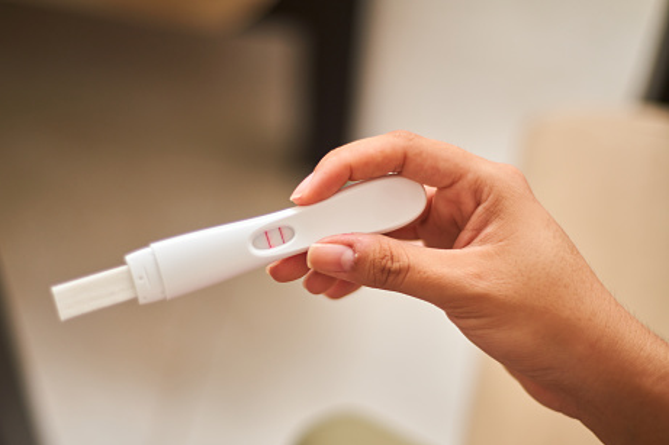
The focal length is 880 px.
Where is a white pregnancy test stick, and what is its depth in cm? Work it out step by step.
Position in the image: (243, 245)
Edges: (57, 303), (423, 190)
Apparent size = √((423 - 57)² + (303 - 190)²) = 383 px
Real size ≈ 13.8 cm
Depth = focal length · real size / apparent size = 880 · 13.8 / 383 = 31.7 cm
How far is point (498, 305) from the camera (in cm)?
31.4
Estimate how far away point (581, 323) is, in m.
0.317
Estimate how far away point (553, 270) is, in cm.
31.9
